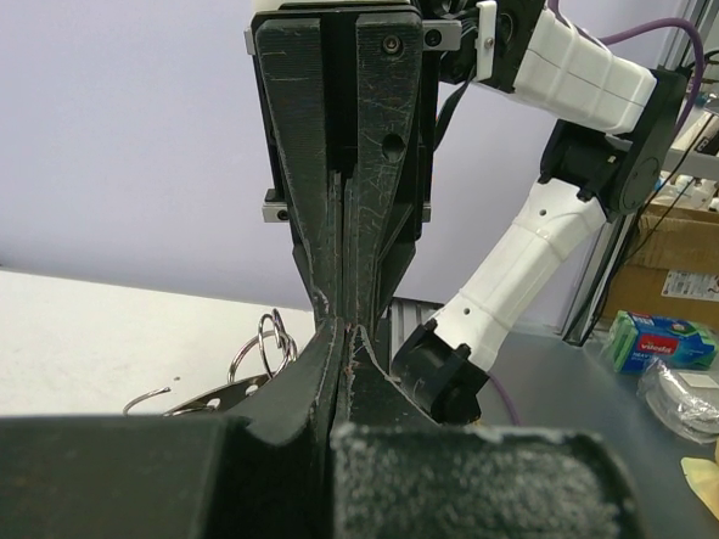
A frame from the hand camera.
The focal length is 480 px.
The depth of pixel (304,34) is 159 mm.
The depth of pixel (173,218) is 756 mm.
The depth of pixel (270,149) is 178 mm.
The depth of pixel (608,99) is 380 mm.
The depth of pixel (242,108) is 675 mm.
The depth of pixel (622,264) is 722 mm.
